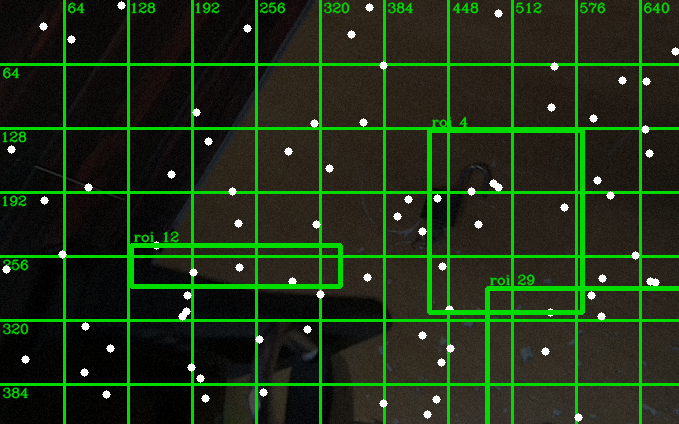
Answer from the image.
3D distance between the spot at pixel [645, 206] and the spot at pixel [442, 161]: 17.2 centimeters
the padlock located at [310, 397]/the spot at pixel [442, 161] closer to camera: the padlock located at [310, 397]
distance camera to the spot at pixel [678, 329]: 26.7 centimeters
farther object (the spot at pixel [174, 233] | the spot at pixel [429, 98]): the spot at pixel [174, 233]
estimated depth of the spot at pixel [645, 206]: 29.9 centimeters
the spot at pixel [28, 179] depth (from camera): 57.9 centimeters
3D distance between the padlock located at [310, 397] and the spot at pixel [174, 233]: 55.5 centimeters
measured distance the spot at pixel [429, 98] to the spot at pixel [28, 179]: 48.6 centimeters
